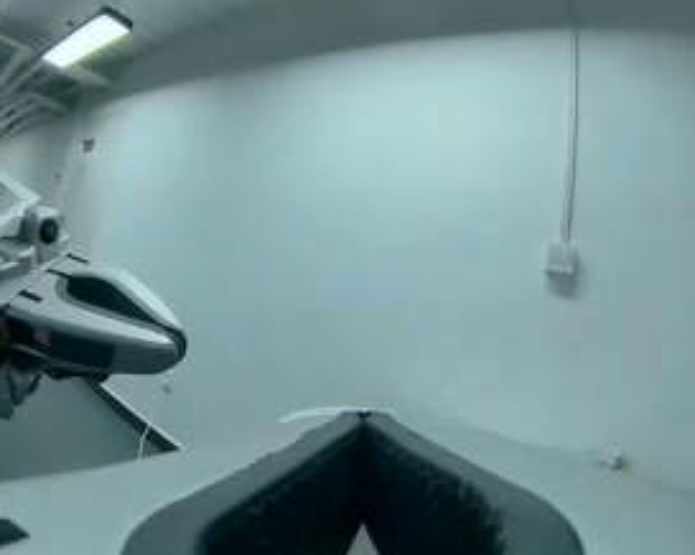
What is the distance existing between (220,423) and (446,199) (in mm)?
1381

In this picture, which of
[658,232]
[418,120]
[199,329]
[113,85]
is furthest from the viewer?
[113,85]

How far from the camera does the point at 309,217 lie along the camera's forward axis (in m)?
1.535

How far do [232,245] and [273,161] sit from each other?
1.410 feet

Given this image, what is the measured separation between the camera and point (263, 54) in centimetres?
179.5

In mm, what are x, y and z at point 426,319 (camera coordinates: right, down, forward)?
(260, 143, 1262)

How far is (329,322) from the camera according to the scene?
144.9cm

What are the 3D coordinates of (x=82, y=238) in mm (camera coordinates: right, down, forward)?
(-2003, -245, 2609)

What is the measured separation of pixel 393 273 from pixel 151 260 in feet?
4.838

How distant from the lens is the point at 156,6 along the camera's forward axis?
1.926 m

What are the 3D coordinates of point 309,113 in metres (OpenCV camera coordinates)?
(-0.177, -0.720, 1.590)

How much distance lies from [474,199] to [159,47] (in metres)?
2.637

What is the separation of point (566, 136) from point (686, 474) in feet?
3.593

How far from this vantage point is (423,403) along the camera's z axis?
1.246 metres

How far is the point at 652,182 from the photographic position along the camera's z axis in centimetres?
92.2

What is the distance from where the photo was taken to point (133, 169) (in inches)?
91.05

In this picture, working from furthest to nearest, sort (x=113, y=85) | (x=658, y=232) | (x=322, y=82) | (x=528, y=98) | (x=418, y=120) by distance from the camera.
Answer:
(x=113, y=85), (x=322, y=82), (x=418, y=120), (x=528, y=98), (x=658, y=232)

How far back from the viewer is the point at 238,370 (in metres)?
1.667

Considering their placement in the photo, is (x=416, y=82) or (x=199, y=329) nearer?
(x=416, y=82)

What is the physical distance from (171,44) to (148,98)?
426 millimetres

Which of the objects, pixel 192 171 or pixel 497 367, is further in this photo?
pixel 192 171

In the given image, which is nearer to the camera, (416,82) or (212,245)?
(416,82)

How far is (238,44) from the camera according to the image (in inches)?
75.43
